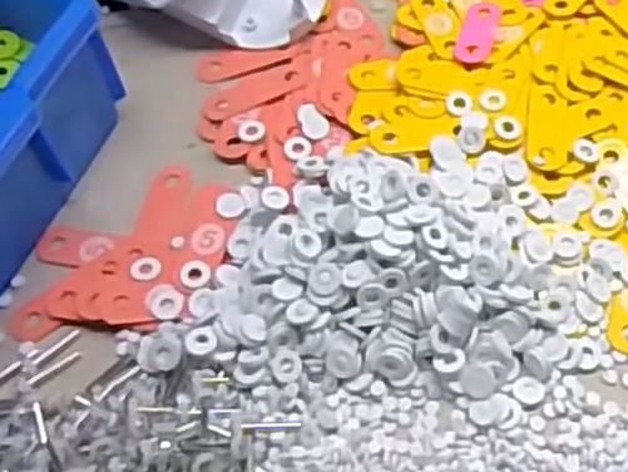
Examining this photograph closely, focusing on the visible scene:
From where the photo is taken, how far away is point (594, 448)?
0.406 meters

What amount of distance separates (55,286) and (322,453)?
0.589 ft

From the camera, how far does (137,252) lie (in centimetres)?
49.8

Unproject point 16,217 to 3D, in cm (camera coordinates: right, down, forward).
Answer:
(-15.9, -1.1, 49.1)

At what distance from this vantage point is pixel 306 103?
1.736 ft

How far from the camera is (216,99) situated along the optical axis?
55.2 cm

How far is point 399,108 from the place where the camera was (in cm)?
51.2

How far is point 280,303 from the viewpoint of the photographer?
0.444 metres

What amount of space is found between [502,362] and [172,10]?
1.019 ft

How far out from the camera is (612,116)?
494 mm

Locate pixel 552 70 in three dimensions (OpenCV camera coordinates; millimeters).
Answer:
(147, -102, 515)

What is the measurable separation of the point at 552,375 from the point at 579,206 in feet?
0.331

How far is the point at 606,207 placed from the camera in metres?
0.469

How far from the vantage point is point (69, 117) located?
1.614 ft

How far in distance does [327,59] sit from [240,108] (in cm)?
6.5

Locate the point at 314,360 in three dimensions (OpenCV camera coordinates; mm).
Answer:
(1, 63, 444)

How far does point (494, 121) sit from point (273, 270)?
0.156 meters

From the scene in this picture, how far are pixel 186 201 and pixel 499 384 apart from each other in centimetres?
21.2
